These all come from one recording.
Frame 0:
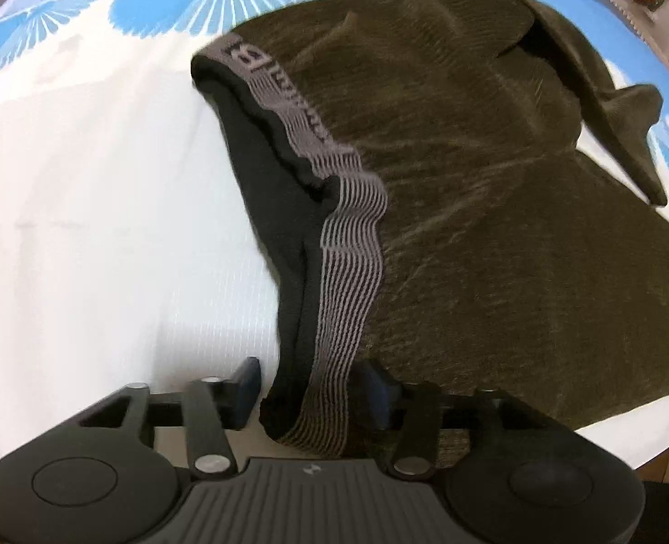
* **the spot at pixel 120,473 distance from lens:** 4.7 cm
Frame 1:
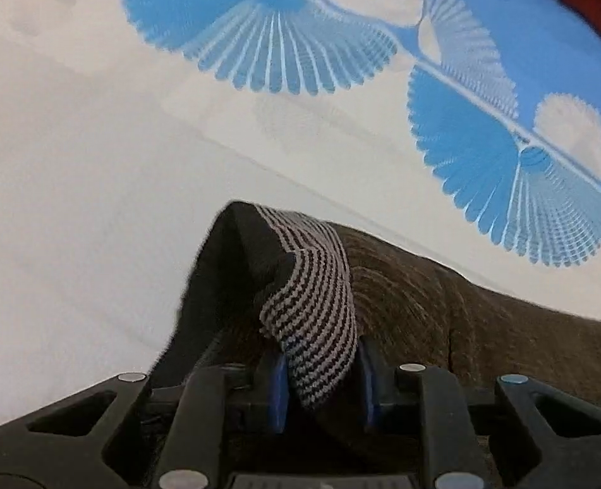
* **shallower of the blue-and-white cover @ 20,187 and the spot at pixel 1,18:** The blue-and-white cover @ 20,187
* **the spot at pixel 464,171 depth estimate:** 39.3 cm
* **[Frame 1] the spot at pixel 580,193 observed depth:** 44.3 cm
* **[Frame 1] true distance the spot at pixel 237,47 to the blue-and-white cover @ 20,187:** 21.0 cm
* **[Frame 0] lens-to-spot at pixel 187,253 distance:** 19.9 cm
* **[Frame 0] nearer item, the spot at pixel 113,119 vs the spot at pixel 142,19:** The spot at pixel 113,119
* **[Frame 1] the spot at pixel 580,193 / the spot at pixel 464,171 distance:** 16.7 cm
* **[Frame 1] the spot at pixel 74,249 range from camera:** 25.7 cm
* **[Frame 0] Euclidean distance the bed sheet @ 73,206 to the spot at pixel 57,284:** 5.8 cm
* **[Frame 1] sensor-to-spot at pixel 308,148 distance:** 34.4 cm
